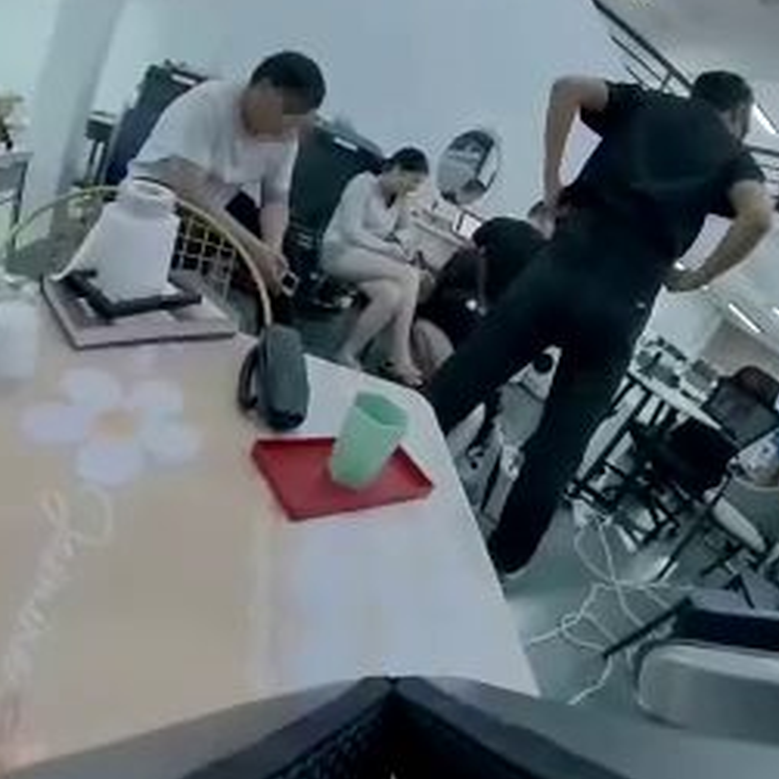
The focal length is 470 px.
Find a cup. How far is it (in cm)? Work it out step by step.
Pixel: (367, 439)
Endpoints: (351, 485), (387, 396)
Span in pixels = √((387 - 351)² + (485 - 396)²) = 96 px
Actual span ≈ 10.3 cm
Depth = focal length · actual span / span in pixels = 470 · 10.3 / 96 = 50.4 cm
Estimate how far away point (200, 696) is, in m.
0.267
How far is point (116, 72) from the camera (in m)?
2.065
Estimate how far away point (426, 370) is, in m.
2.377
